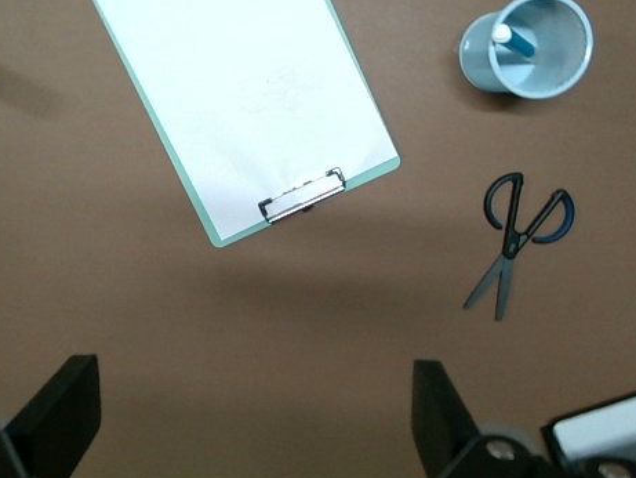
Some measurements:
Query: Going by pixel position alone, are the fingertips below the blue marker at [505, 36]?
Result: Yes.
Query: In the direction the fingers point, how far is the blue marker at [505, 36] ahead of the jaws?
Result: 0.291 m.
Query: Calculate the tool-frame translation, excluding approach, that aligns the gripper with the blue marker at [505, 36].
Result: 0.186 m to the right, 0.143 m up.
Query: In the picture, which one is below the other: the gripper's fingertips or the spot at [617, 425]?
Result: The spot at [617, 425].
